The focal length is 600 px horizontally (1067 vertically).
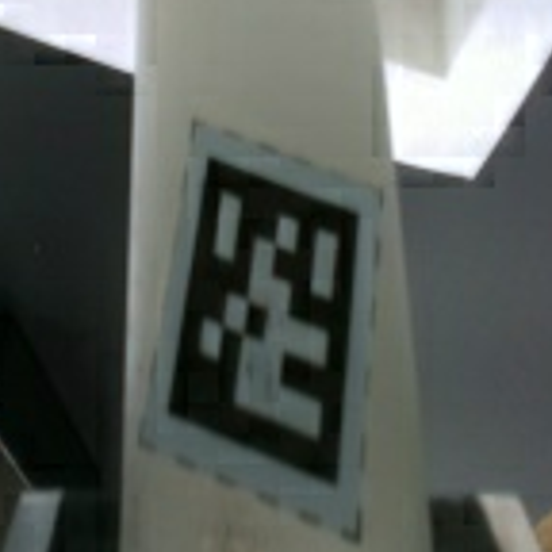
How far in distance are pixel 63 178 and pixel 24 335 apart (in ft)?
0.245

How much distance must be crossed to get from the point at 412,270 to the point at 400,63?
4.16 inches

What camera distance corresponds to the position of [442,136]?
0.158 metres

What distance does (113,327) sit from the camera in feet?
0.875

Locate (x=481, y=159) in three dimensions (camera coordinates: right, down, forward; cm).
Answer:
(5.3, -1.7, 16.3)

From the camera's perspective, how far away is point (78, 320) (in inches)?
10.36

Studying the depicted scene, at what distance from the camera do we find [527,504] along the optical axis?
0.356 meters

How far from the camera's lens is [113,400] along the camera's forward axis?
0.301m

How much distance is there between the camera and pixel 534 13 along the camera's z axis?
0.451ft

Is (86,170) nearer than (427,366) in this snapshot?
Yes

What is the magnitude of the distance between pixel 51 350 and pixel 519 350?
209 mm

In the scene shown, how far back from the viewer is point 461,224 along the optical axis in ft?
0.751

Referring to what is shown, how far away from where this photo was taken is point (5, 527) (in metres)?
0.303

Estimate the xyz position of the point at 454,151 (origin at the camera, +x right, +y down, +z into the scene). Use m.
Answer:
(0.046, -0.018, 0.161)

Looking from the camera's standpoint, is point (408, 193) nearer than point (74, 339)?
Yes

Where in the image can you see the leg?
(270,251)

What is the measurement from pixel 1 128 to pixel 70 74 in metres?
0.032

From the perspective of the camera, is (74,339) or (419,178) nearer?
(419,178)
